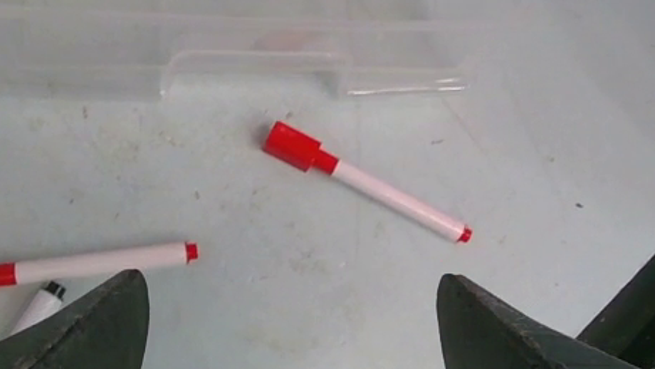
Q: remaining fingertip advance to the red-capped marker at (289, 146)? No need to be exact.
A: Something like 12 cm.
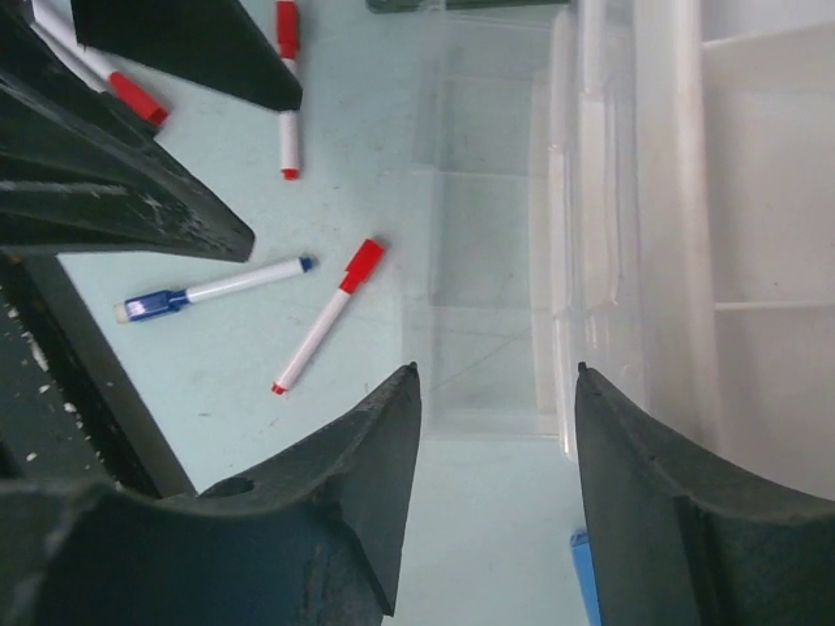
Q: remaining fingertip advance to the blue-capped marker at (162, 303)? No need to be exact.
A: Something like 12 cm.
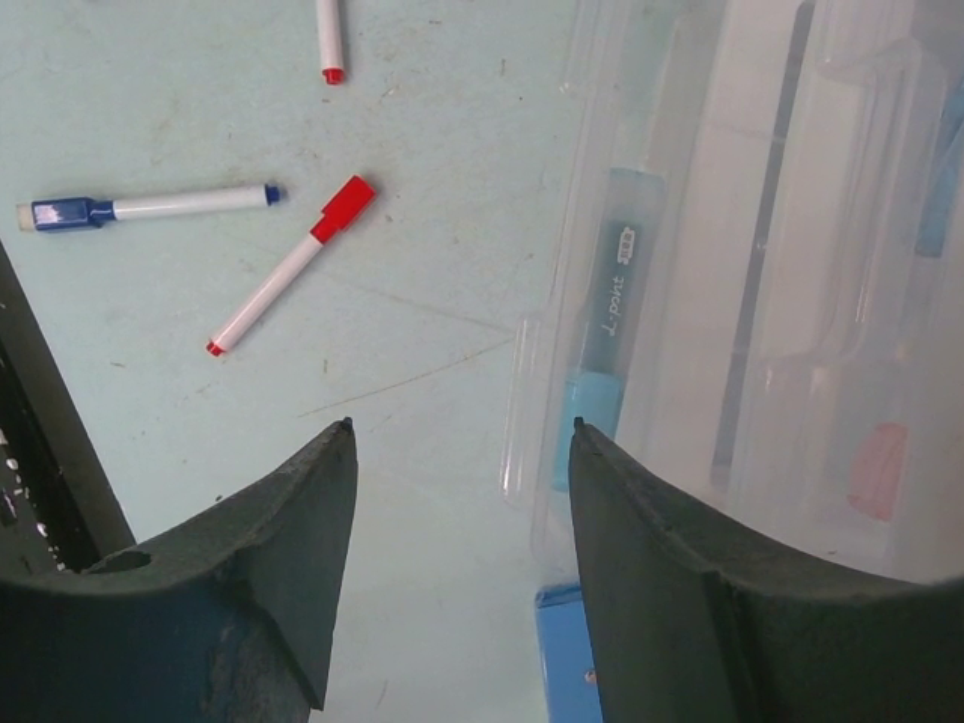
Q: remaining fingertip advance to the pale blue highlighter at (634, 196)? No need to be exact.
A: Something like 11 cm.
